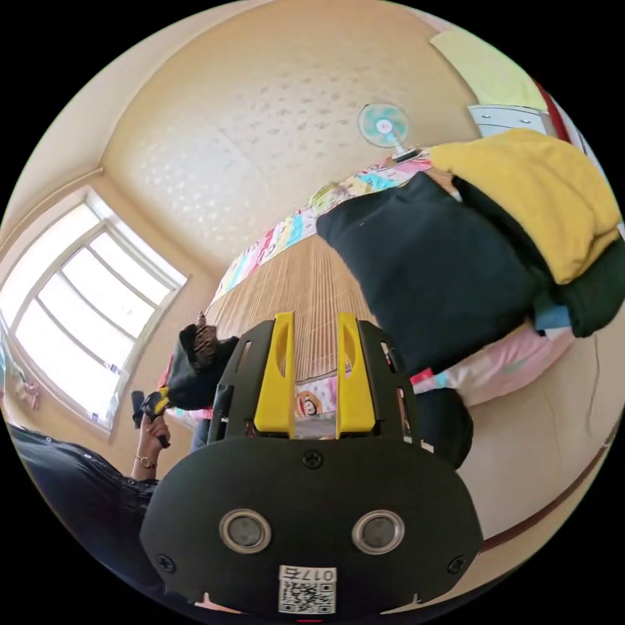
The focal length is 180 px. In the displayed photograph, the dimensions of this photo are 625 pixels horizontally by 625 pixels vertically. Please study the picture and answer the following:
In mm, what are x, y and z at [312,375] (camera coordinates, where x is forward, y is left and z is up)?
(405, -1, -128)

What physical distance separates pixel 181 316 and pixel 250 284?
1129 mm

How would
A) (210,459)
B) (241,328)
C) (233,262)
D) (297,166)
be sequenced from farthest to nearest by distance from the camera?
1. (233,262)
2. (297,166)
3. (241,328)
4. (210,459)

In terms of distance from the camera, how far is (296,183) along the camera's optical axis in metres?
1.380

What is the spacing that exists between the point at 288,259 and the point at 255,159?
1199mm

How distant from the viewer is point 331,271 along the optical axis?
0.620 metres

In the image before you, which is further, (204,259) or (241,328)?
(204,259)

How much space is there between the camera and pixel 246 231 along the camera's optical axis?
1.716 m

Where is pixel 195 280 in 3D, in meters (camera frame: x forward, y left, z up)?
(1.864, 1.371, 0.466)

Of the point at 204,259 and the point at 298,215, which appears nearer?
the point at 298,215

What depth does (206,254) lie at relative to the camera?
190.4 centimetres

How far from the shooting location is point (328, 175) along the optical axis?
51.88 inches

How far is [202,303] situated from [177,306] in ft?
0.978

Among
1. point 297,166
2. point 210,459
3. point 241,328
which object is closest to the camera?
point 210,459

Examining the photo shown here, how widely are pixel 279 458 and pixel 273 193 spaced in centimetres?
189.2

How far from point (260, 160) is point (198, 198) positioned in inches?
29.56

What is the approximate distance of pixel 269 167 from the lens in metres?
1.268

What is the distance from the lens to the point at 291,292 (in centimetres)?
70.1

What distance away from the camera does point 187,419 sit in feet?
2.303

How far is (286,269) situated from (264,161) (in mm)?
1235

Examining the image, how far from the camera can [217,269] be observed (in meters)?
2.060

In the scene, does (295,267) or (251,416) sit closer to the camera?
(251,416)

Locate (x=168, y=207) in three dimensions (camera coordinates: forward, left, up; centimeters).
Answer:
(141.7, 159.3, 125.1)
